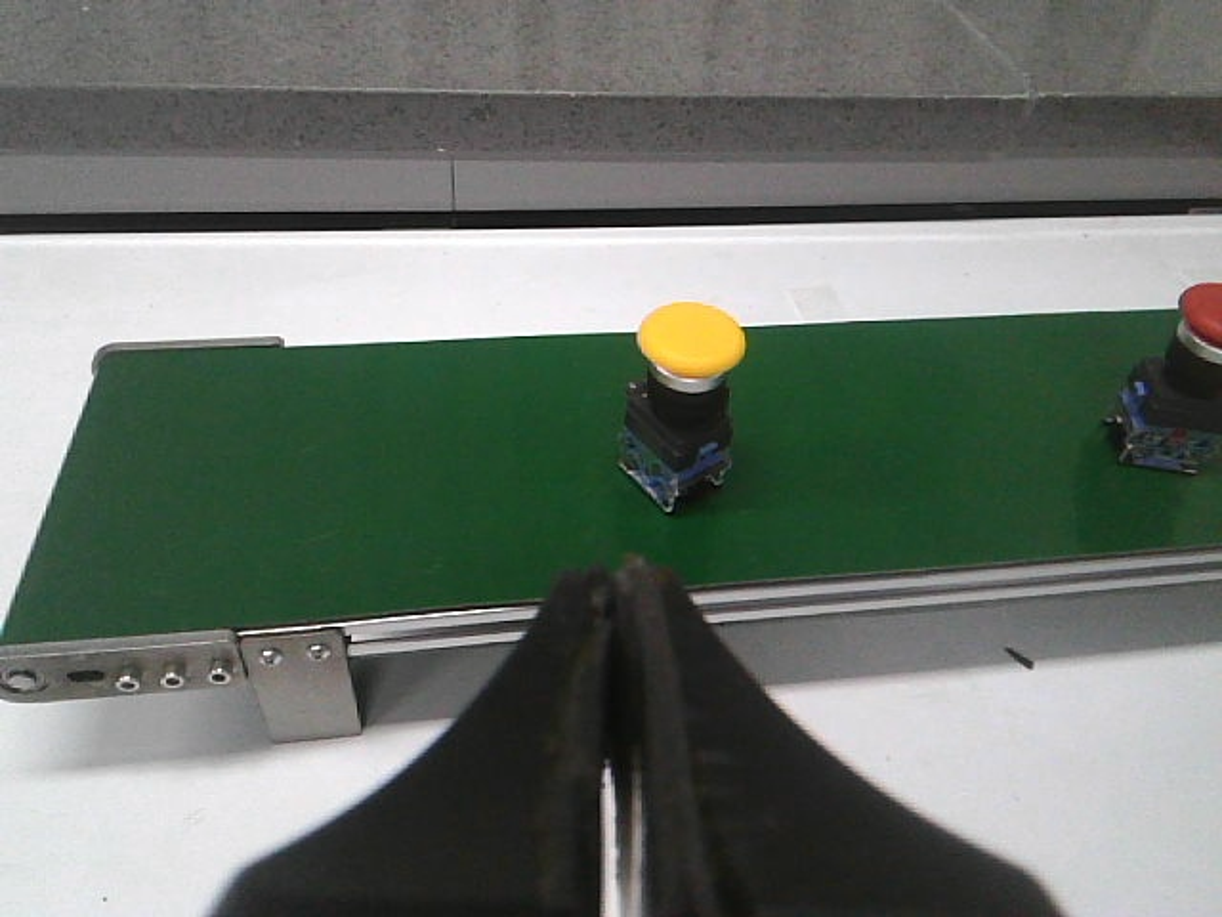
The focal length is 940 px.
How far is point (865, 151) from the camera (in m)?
0.624
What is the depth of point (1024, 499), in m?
0.386
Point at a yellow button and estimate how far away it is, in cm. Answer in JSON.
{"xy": [690, 339], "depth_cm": 33.3}
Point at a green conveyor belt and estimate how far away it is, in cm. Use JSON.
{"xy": [298, 486], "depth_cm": 36.3}
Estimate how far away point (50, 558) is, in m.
0.329
